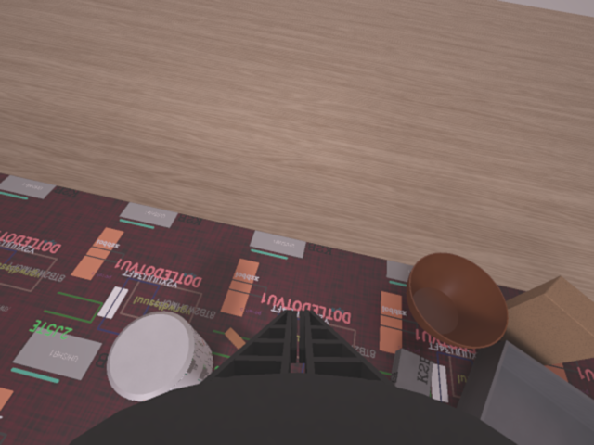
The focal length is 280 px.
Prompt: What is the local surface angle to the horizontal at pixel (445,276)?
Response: 60 degrees

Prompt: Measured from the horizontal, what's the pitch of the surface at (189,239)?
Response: 0 degrees

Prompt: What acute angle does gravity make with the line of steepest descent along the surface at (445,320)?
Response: 90 degrees

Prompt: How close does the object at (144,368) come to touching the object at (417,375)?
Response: 0.217 meters

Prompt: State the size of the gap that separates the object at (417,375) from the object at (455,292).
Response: 0.027 meters

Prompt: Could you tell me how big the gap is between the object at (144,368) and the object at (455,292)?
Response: 0.251 meters

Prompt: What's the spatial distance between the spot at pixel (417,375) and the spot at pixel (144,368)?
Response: 0.299 meters

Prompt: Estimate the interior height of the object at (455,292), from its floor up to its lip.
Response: 0.059 meters

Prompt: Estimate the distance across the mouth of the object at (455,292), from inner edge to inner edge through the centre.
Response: 0.122 meters

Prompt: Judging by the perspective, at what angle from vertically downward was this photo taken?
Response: 35 degrees

